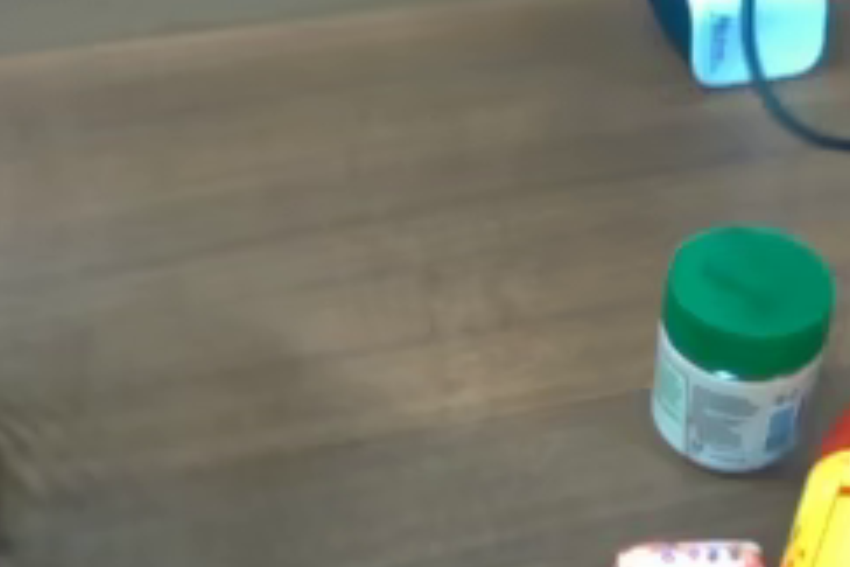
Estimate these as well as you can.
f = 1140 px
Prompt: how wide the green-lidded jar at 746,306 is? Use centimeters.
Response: 6.3

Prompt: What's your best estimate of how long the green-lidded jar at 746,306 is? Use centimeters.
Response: 10.1

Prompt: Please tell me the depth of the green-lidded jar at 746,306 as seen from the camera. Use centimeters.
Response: 43.9

